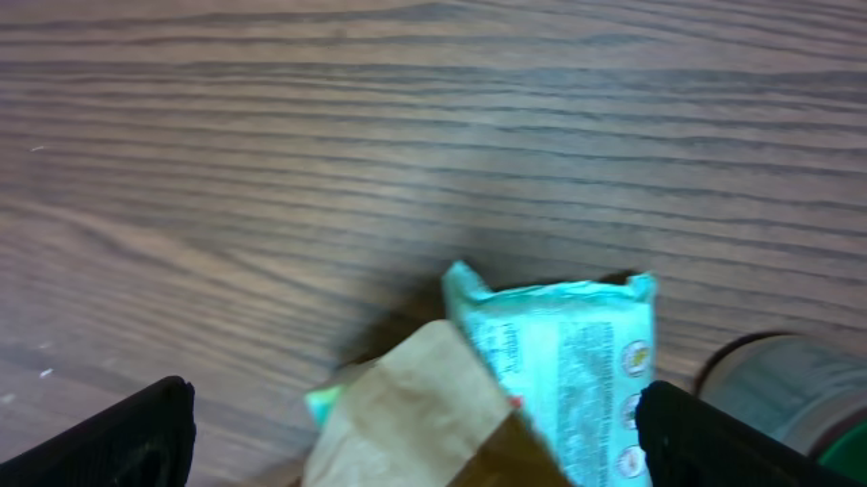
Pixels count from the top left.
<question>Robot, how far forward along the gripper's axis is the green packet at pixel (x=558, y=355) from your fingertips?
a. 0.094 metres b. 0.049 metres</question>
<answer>b.</answer>
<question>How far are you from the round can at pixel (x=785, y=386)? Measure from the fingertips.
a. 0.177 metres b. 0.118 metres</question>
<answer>b.</answer>
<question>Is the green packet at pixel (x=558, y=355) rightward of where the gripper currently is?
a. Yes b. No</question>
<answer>a.</answer>
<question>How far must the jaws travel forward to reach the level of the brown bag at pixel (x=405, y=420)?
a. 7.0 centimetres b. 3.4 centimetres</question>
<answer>b.</answer>
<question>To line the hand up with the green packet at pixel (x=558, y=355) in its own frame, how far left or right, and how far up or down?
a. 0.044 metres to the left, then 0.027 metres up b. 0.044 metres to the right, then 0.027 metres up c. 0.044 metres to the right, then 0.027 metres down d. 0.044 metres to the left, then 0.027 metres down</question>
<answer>c.</answer>
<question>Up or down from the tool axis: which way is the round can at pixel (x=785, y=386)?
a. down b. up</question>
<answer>a.</answer>
